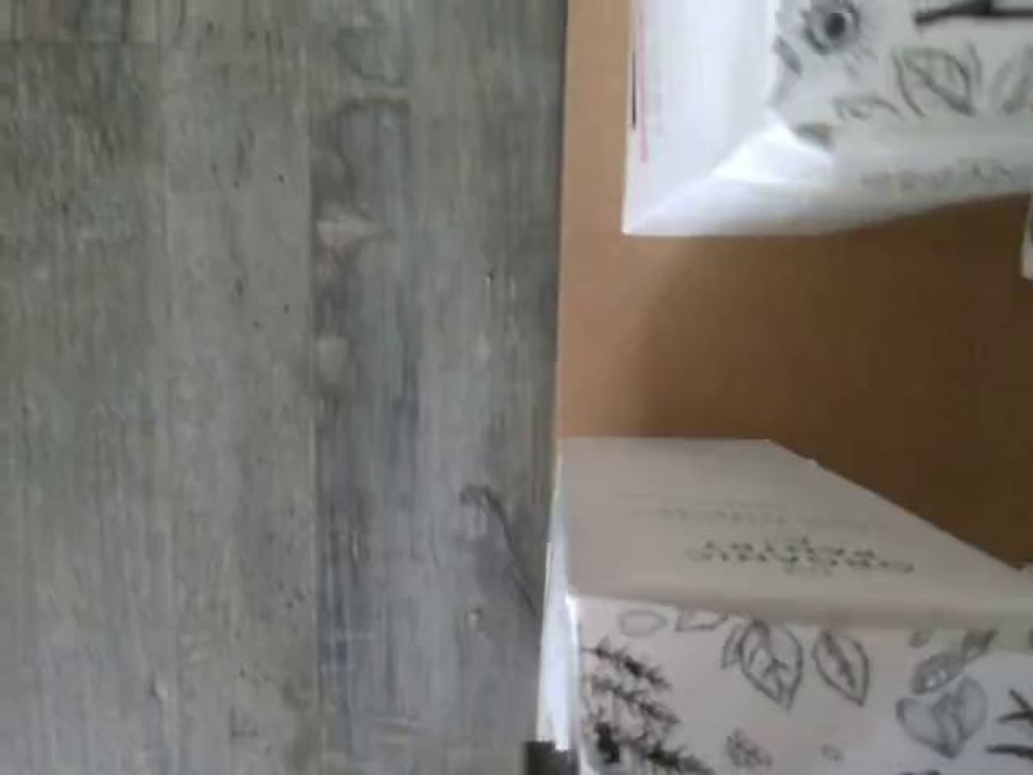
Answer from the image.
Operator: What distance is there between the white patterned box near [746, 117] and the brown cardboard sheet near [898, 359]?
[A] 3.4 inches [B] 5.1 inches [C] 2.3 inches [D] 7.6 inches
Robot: D
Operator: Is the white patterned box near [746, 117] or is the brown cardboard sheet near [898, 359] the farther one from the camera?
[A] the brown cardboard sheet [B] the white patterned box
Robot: A
